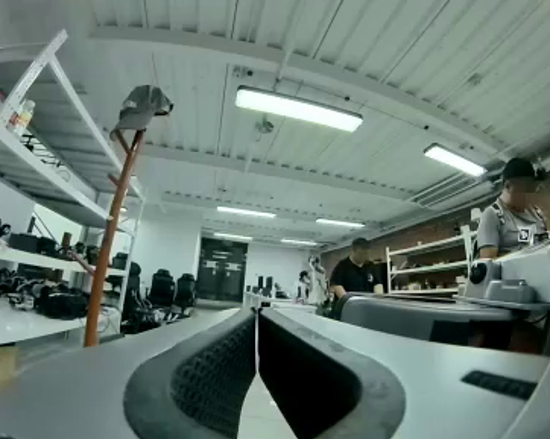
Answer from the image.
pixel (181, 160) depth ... 125.4 in
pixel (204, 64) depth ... 70.0 in
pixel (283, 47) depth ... 63.6 in
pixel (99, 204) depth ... 87.8 in
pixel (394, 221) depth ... 202.6 in
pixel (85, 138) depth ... 47.6 in
